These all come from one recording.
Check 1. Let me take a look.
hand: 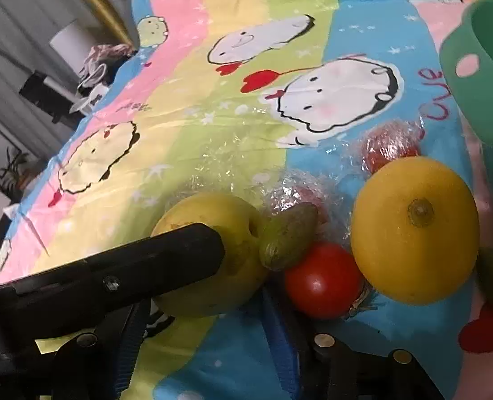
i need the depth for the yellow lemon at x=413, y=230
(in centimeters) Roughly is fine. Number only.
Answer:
7
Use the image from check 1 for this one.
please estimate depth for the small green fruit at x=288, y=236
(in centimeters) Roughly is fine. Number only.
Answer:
10
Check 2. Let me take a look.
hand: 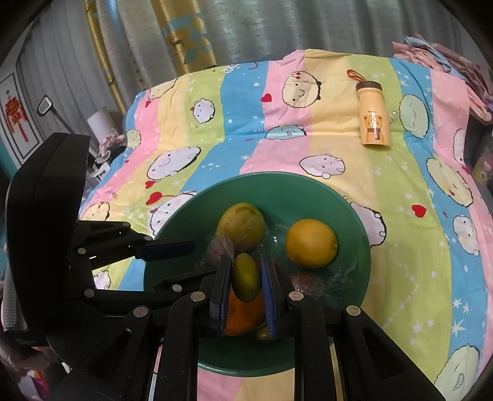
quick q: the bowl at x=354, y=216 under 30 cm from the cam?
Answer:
Yes
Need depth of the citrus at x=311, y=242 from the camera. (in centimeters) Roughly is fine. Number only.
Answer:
17
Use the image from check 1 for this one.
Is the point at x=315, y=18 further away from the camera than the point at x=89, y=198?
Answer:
Yes
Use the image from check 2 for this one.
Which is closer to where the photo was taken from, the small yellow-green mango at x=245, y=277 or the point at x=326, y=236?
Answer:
small yellow-green mango at x=245, y=277
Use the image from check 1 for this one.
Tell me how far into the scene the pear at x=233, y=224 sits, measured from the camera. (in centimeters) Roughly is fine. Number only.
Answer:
11
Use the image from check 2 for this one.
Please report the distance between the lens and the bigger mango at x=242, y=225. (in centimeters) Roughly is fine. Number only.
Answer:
21
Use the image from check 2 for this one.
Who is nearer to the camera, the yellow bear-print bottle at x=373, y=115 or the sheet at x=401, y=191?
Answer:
sheet
